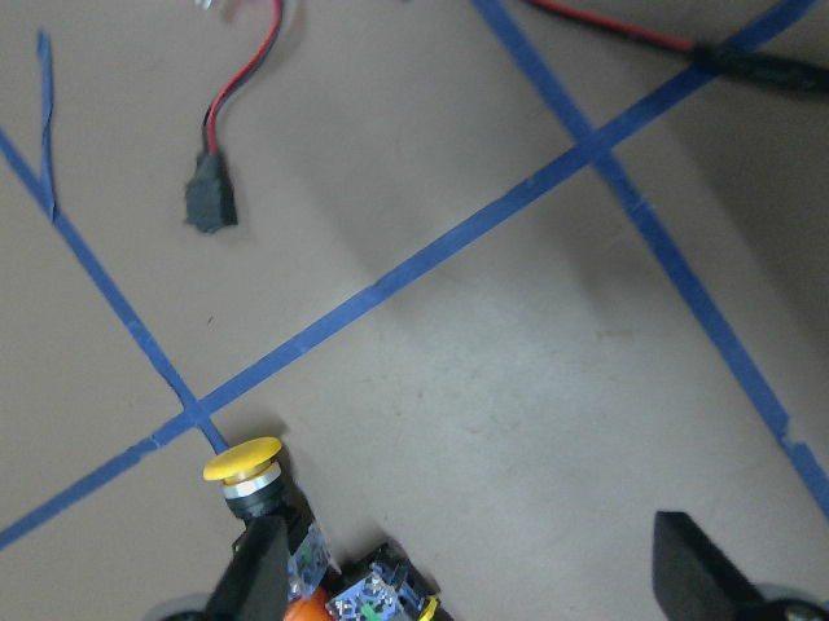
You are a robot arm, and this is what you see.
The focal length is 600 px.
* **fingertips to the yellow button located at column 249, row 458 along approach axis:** 122 millimetres.
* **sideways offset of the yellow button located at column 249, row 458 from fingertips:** Left by 94 millimetres.
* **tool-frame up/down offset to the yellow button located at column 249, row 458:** Down by 26 millimetres.
